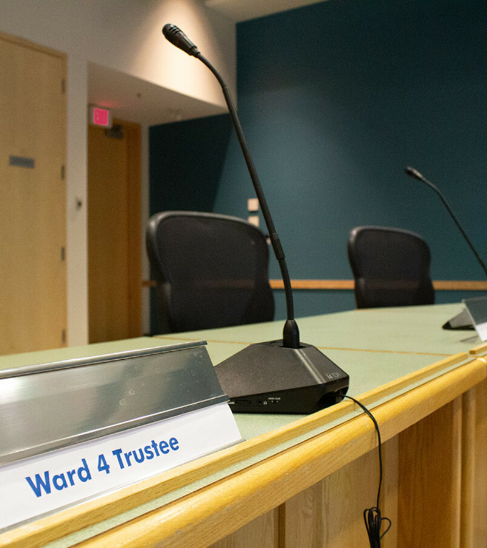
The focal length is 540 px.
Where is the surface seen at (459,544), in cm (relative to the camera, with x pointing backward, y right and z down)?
(-80, 32, 40)

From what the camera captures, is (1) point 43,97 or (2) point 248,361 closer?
(2) point 248,361

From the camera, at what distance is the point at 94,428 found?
0.34 meters

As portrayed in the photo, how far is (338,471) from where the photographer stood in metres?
0.65

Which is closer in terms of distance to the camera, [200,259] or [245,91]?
[200,259]

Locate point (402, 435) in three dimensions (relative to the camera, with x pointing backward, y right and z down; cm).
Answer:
(-81, 24, 24)

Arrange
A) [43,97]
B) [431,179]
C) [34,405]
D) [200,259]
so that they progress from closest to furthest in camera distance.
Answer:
[34,405]
[200,259]
[43,97]
[431,179]

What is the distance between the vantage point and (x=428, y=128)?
4051 mm

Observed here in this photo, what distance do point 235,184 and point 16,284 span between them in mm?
2366

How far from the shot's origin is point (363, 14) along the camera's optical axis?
4.29 meters

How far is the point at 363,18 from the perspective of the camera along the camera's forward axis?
430cm

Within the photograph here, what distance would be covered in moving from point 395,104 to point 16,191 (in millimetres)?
2826

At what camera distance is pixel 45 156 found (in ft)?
11.1

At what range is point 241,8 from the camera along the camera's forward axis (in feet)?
15.1

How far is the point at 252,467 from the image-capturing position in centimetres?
39

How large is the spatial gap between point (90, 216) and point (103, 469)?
501 cm

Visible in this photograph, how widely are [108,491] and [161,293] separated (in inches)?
45.5

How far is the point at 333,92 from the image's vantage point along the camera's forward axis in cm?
448

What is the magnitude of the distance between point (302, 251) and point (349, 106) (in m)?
1.24

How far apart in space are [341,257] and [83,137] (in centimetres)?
216

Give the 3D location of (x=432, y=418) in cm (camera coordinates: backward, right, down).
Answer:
(-78, 27, 21)

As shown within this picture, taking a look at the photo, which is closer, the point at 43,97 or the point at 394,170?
the point at 43,97

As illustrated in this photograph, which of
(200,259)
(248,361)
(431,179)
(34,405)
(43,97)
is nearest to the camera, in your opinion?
(34,405)
